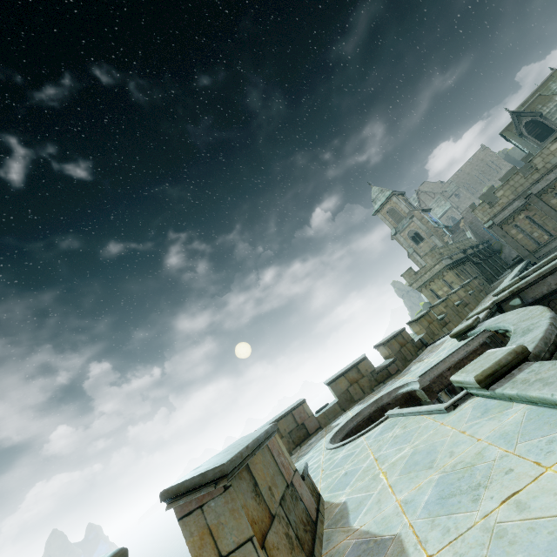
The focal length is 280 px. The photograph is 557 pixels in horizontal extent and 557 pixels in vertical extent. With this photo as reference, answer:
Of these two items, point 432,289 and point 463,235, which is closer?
point 432,289

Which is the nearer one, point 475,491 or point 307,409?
point 475,491

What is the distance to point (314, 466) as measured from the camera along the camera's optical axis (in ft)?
23.9

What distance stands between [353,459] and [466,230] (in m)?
47.4

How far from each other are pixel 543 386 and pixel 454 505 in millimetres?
1716

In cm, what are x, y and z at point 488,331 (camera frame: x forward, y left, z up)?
(866, -654, -164)

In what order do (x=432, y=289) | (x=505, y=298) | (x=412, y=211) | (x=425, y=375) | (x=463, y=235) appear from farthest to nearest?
(x=412, y=211) → (x=463, y=235) → (x=432, y=289) → (x=505, y=298) → (x=425, y=375)

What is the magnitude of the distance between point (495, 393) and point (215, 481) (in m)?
3.93

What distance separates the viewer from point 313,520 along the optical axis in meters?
3.70

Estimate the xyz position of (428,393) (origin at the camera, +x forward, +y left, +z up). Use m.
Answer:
(8.32, -4.49, -3.45)

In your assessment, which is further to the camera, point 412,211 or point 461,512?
point 412,211

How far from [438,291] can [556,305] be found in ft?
56.4

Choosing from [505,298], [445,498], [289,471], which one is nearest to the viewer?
[445,498]

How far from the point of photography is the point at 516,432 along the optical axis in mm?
3021

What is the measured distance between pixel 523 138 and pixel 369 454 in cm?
4775

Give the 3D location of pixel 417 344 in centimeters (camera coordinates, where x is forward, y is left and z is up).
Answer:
(1439, -717, -340)

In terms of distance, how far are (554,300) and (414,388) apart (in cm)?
785

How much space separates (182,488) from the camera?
2.51 m

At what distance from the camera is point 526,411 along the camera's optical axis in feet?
10.8

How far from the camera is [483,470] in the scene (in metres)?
2.81

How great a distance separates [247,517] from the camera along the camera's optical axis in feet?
7.97

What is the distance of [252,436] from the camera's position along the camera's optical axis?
390 cm

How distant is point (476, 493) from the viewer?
2572mm
